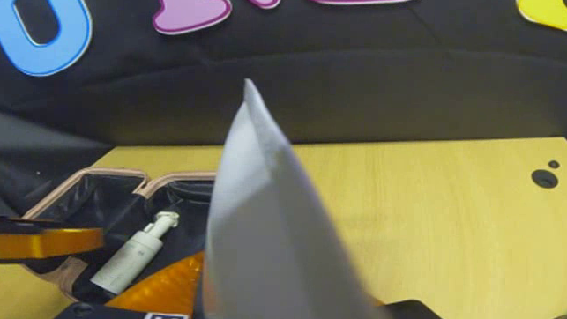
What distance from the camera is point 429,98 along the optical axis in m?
0.362

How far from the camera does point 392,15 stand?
0.272 m

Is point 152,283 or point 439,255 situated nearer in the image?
point 152,283

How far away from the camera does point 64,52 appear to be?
34.9cm

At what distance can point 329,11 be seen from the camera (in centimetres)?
28.9

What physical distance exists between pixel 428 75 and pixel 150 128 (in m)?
0.548

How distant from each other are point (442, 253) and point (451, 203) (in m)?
0.096

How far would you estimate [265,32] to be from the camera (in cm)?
32.8

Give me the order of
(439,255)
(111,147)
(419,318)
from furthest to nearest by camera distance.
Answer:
(111,147) → (439,255) → (419,318)

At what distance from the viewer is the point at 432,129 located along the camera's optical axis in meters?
0.413

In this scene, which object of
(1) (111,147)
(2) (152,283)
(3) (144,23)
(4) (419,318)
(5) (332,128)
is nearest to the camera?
(4) (419,318)

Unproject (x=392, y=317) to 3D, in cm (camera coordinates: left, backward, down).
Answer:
(-4.1, -6.7, 5.9)

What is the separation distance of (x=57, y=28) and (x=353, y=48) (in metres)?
0.531

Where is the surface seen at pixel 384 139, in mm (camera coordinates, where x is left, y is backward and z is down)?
(-185, -460, -41)

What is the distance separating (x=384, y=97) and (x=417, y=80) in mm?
67

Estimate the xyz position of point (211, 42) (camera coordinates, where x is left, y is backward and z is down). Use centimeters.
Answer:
(9.9, -34.9, -19.8)

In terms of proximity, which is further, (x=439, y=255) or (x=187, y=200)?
(x=187, y=200)

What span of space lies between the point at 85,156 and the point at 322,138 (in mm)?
654

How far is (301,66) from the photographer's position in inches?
14.44

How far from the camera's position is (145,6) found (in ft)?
0.971

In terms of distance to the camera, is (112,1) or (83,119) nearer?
(112,1)

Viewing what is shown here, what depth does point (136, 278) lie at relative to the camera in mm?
263

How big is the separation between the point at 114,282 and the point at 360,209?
334 mm
